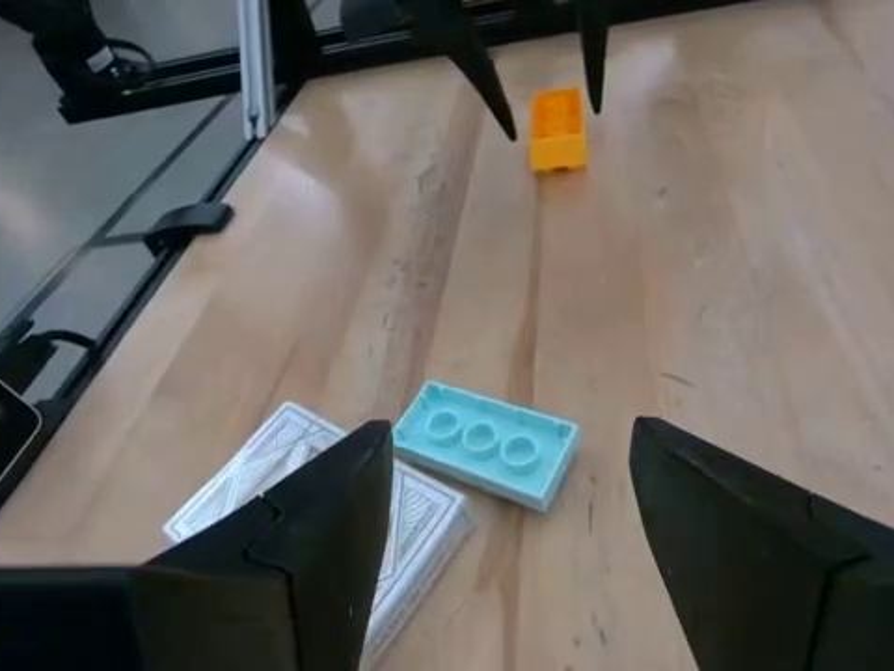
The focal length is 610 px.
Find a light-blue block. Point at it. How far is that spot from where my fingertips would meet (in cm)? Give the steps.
Where the fingertips would meet: pixel (509, 442), depth ~ 10.9 cm
Light-blue block: pixel (487, 442), depth ~ 22.1 cm
Forward = object depth - fingertip depth = 22.1 - 10.9 = 11.2 cm
Right of the fingertips ~ 0.3 cm
Down from the fingertips ~ 1.9 cm
Distance = sqrt(forward**2 + right**2 + down**2) = sqrt(11.2**2 + 0.3**2 + 1.9**2) = 11.4 cm
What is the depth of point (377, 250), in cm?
33.9
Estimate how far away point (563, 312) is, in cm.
27.1
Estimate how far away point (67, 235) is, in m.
2.172
